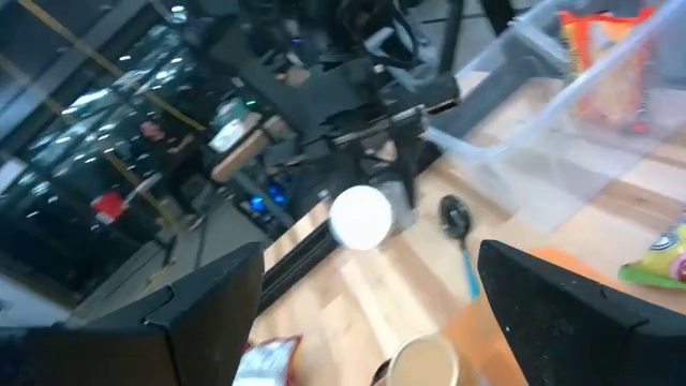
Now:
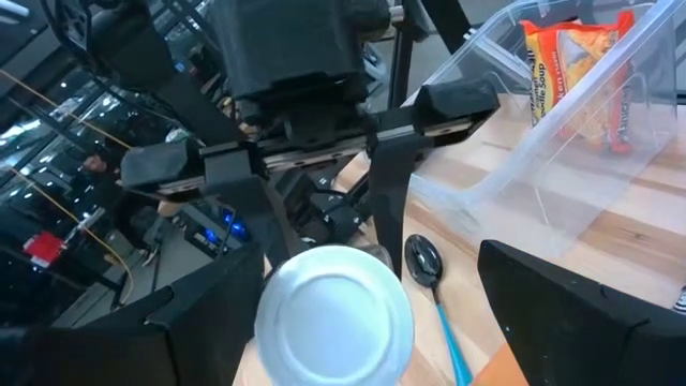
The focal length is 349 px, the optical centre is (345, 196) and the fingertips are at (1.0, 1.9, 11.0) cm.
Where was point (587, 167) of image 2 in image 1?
[606, 142]
